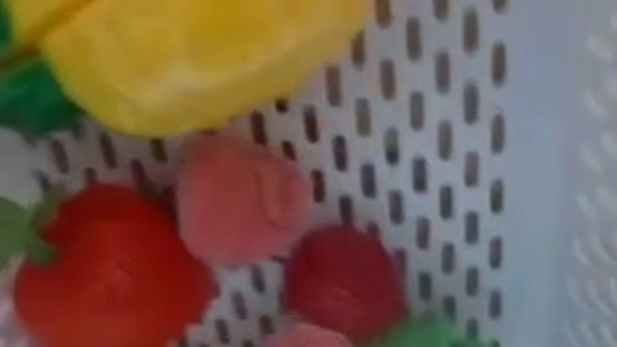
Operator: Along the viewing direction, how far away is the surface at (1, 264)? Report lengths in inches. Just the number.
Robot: 5.7
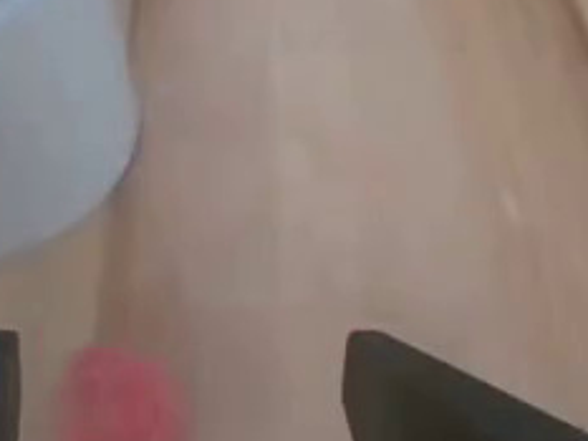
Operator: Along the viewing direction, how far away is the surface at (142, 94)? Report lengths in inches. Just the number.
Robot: 9.9
